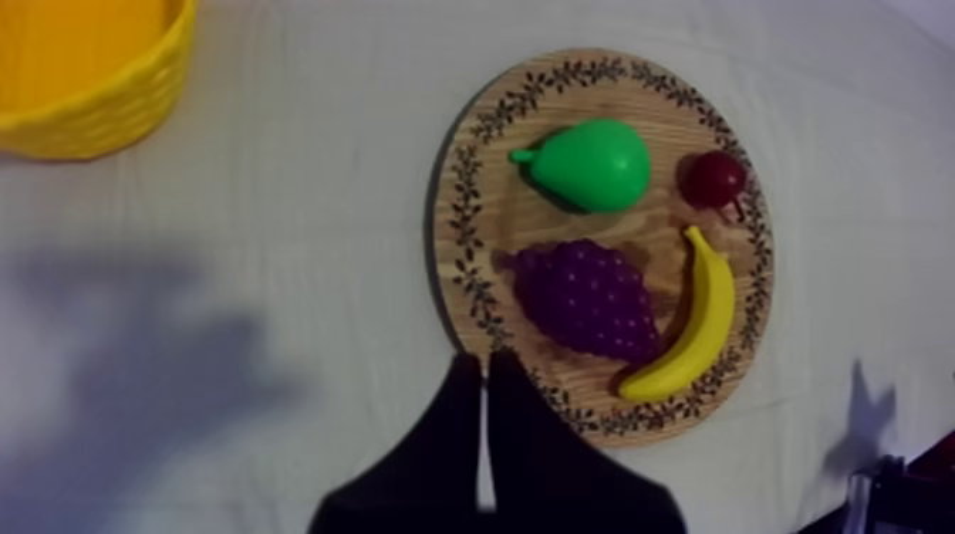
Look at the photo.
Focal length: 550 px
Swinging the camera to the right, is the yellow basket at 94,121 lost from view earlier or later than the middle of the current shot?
earlier
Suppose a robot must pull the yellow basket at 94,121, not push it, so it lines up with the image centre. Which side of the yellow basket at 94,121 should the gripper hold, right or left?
right
